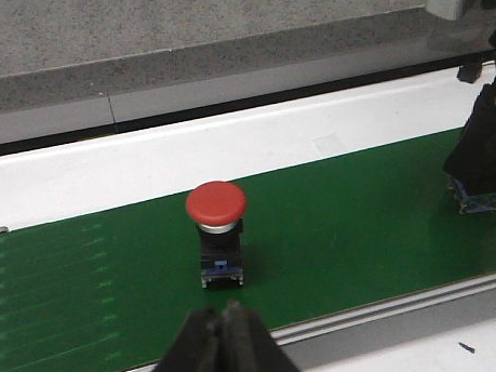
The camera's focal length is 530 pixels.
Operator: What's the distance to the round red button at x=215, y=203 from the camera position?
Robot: 33.0 cm
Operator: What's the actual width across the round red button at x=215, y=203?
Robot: 3.7 cm
